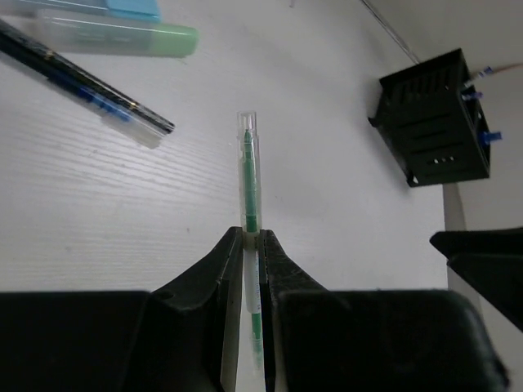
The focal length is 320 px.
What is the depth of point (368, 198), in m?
0.493
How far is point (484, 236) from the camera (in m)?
0.259
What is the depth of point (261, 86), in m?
0.348
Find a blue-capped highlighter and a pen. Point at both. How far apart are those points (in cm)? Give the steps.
Blue-capped highlighter: at (142, 14), depth ≈ 23.9 cm
Pen: at (64, 73), depth ≈ 20.5 cm
Gap in the image plane ≈ 7.0 cm
Depth gap = 23.9 - 20.5 = 3.4 cm
Straight-line distance = √(gap in the image plane² + depth gap²) = √(7.0² + 3.4²) = 7.8 cm
